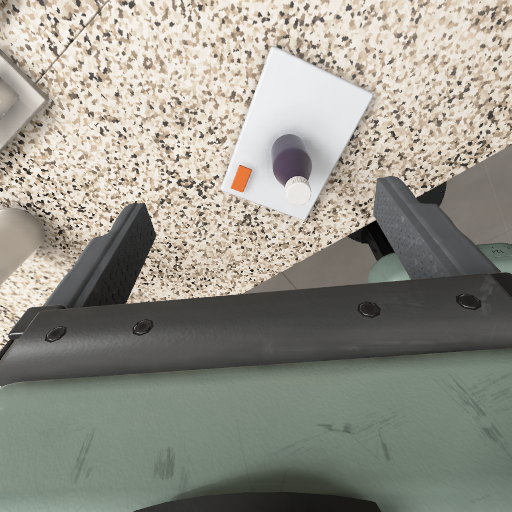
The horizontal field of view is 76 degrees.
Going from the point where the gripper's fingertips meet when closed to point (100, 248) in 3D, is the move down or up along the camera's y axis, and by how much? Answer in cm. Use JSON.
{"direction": "down", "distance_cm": 2.1}

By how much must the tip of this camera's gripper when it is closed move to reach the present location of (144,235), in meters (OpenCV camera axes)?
(-0.055, 0.014, -0.007)

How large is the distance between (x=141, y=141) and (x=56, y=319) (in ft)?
1.270

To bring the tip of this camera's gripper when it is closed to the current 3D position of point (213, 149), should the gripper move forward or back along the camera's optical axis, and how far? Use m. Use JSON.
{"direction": "forward", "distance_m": 0.261}

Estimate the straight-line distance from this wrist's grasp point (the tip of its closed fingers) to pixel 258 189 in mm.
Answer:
289

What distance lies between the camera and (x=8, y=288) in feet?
1.841

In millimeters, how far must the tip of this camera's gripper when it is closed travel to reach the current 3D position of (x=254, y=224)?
325

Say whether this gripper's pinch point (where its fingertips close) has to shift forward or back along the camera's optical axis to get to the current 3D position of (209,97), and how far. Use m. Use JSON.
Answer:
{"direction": "forward", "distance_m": 0.225}

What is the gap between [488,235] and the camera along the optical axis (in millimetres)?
1566

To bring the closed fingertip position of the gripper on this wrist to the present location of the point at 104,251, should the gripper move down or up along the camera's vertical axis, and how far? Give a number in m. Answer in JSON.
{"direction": "down", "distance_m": 0.022}

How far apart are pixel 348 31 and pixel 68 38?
303 mm

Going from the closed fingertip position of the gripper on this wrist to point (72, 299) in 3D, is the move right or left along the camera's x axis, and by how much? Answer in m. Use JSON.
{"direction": "left", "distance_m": 0.061}

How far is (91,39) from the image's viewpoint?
13.98 inches

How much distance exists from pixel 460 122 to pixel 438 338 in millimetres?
441

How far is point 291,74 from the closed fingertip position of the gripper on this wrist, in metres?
0.272

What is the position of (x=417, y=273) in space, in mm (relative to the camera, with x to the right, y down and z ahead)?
(57, 6, 115)

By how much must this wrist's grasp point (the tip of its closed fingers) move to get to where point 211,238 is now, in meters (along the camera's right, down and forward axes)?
(-0.070, -0.003, 0.338)

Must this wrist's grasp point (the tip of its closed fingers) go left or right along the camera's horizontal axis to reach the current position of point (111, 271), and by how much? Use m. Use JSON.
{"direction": "left", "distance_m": 0.056}

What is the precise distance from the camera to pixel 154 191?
17.98 inches

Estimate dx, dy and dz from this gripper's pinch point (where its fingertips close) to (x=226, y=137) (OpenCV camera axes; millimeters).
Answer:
(-40, -126, 252)
